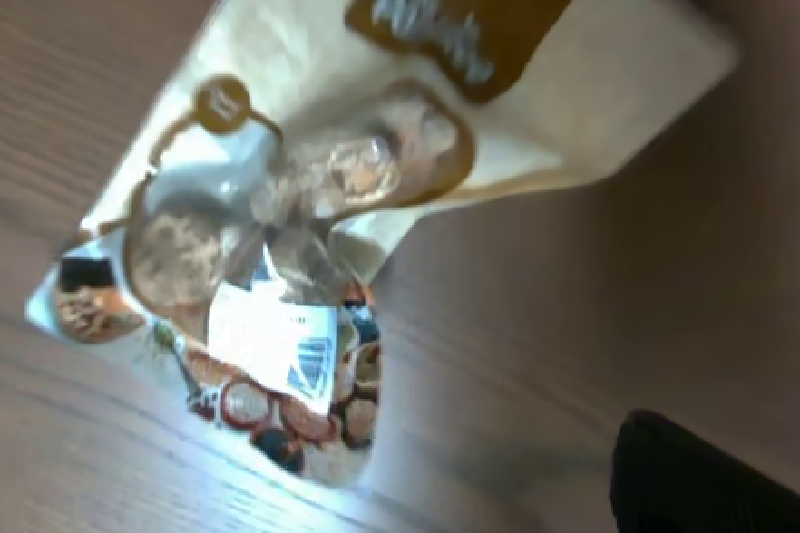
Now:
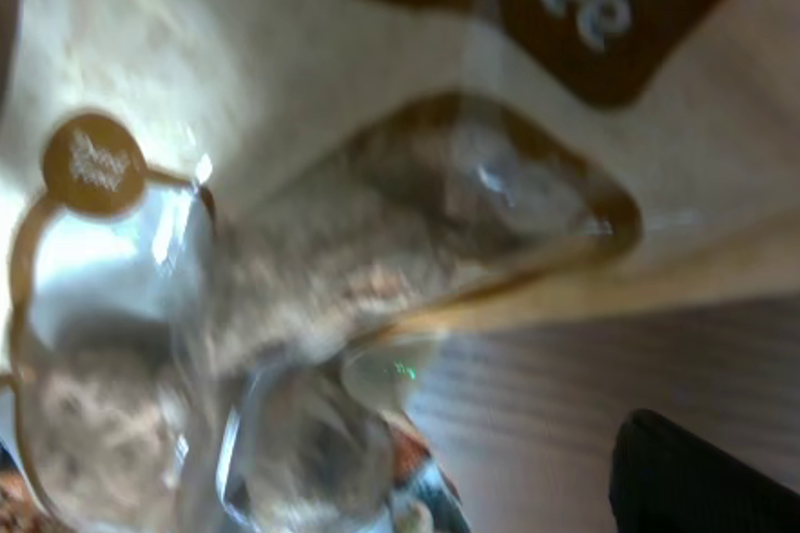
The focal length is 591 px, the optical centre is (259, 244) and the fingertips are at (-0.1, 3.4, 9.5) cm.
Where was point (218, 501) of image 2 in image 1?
[253, 266]
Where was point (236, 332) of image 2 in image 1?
[279, 189]
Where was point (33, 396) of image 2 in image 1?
[142, 225]
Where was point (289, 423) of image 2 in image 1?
[298, 237]
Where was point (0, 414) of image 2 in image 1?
[112, 241]
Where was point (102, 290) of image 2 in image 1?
[199, 178]
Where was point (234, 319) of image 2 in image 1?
[280, 181]
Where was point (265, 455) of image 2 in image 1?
[284, 244]
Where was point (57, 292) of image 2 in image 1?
[171, 176]
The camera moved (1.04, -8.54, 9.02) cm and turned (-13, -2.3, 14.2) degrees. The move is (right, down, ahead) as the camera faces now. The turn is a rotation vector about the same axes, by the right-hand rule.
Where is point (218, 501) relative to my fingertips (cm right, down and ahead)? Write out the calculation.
Same point in image 1: (253, 266)
Lens distortion: small
Corrected for the turn = (253, 266) rotated by (13, 2.3, -14.2) degrees = (266, 130)
Parallax in y = 130 - 501 = -371 px
Pixels from centre = 130 - 244 = -114 px
Depth = (focal length * move down - pixels from centre * move ahead) / parallax = (591 * (-8.54) - (-114) * 9.02) / (-371) = (-5047.14 - (-1028.28)) / (-371) = -4018.86 / (-371) = 10.8 cm
Right of the camera = (x - centre x) * depth / focal length = (218 - 259) * 10.8 / 591 = -0.7 cm
Down from the camera = (y - centre y) * depth / focal length = (501 - 244) * 10.8 / 591 = 4.7 cm
Offset = (right, down, depth) - fingertips = (-0.7, 4.7, 10.8) - (-0.1, 3.4, 9.5) = (-0.6, 1.3, 1.3) cm
Between the fingers? maybe
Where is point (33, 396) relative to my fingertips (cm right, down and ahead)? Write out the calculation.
Same point in image 1: (142, 225)
Lens distortion: small
Corrected for the turn = (142, 225) rotated by (13, 2.3, -14.2) degrees = (145, 117)
Parallax in y = 117 - 396 = -279 px
Pixels from centre = 117 - 244 = -127 px
Depth = (focal length * move down - pixels from centre * move ahead) / parallax = (591 * (-8.54) - (-127) * 9.02) / (-279) = (-5047.14 - (-1145.54)) / (-279) = -3901.6 / (-279) = 14.0 cm
Right of the camera = (x - centre x) * depth / focal length = (33 - 259) * 14.0 / 591 = -5.4 cm
Down from the camera = (y - centre y) * depth / focal length = (396 - 244) * 14.0 / 591 = 3.6 cm
Offset = (right, down, depth) - fingertips = (-5.4, 3.6, 14.0) - (-0.1, 3.4, 9.5) = (-5.3, 0.2, 4.5) cm
Between the fingers? no
